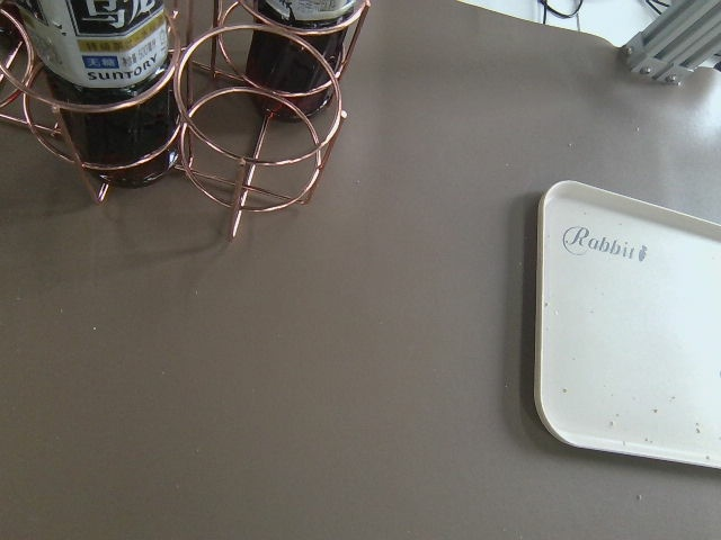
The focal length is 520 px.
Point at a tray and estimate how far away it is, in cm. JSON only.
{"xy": [629, 308], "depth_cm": 44.5}
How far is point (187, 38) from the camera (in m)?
0.396
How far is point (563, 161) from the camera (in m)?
0.474
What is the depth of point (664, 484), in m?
0.407
